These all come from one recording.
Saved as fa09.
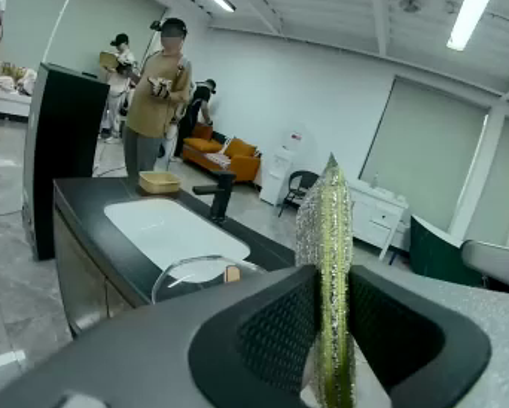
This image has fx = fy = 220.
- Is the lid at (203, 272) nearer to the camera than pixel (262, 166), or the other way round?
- The lid at (203, 272) is nearer.
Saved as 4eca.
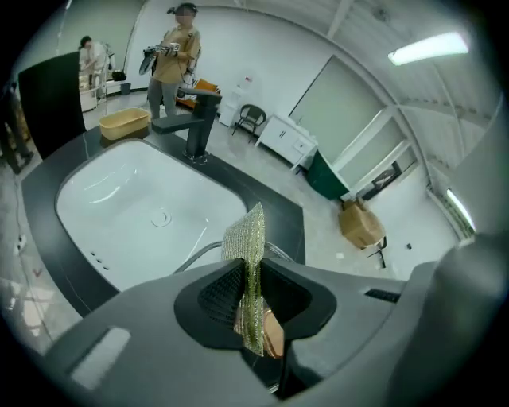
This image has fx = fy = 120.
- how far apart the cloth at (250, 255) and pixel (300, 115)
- About 3.2 m, straight-line.
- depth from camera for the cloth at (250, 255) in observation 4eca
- Around 0.1 m.
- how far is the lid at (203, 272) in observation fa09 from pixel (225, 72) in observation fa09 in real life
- About 4.6 m apart.
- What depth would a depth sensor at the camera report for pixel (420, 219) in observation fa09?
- Roughly 2.4 m from the viewpoint.
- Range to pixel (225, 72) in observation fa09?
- 4.2 m, roughly.
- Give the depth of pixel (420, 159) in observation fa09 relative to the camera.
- 2.7 m.
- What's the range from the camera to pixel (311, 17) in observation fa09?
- Maybe 2.7 m.
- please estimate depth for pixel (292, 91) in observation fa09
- It's about 3.5 m away.
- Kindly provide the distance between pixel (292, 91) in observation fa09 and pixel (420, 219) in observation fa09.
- Looks like 2.9 m.
